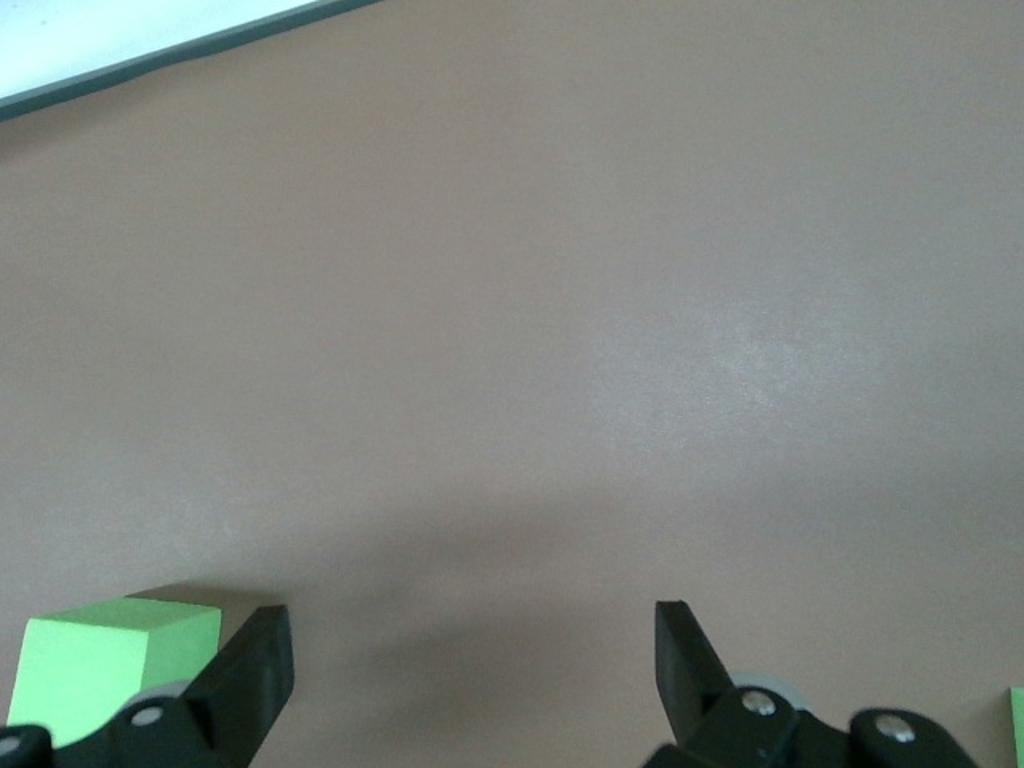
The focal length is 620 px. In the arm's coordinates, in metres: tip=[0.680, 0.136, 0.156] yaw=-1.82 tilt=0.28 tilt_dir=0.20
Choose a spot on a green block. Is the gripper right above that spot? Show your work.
Green block: at (96, 671)
Spot straight below the gripper: (530, 541)
Error right in the image ≈ -0.190 m
Error up in the image ≈ -0.051 m
Image right, in the arm's axes = (cos(yaw), sin(yaw)) = (cos(-1.82), sin(-1.82)) = (-0.247, -0.969)
Image up, in the arm's axes = (-sin(yaw), cos(yaw)) = (0.969, -0.247)
Move = error right × image right + error up × image up = -0.190 × (-0.247, -0.969) + (-0.051) × (0.969, -0.247) = (-0.002, 0.197) m
Target = tip + move = (0.680, 0.136) + (-0.002, 0.197) = (0.678, 0.333) m
Distance to move = √((-0.002)² + 0.197²) = 0.197 m
Lined up (within 0.02 m)? 0.197 ≥ 0.02, so no
